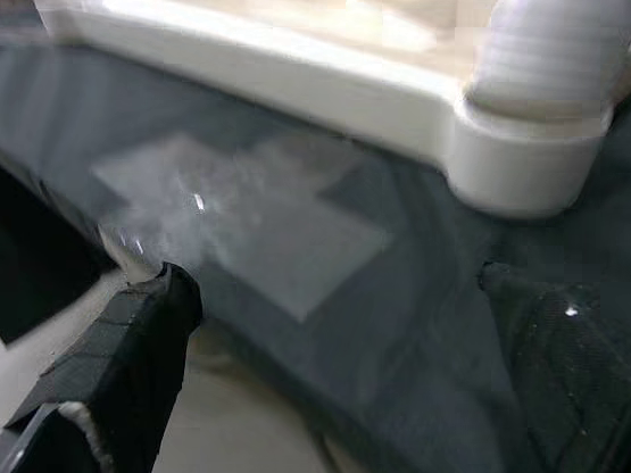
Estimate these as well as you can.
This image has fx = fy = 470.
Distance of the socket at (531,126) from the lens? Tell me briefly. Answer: I'd estimate 16.3 cm.
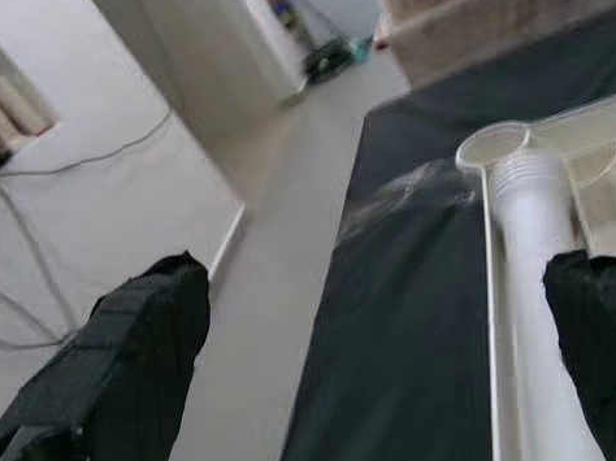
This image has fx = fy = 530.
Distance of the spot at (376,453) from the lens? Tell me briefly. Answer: I'd estimate 27.4 cm.
